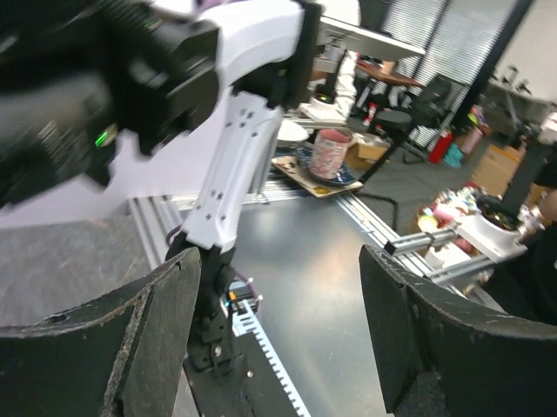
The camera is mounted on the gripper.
1. how far between the point at x=420, y=259 and the point at x=395, y=40
Use millimetres. Format: JSON
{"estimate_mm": 561}
2. Estimate the distance from the camera to the point at x=434, y=144. Use millimetres. Format: JSON
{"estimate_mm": 3888}
3. Depth comparison between the point at x=420, y=259 and the point at x=30, y=187: which is farther? Format: JSON
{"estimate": "point at x=420, y=259"}
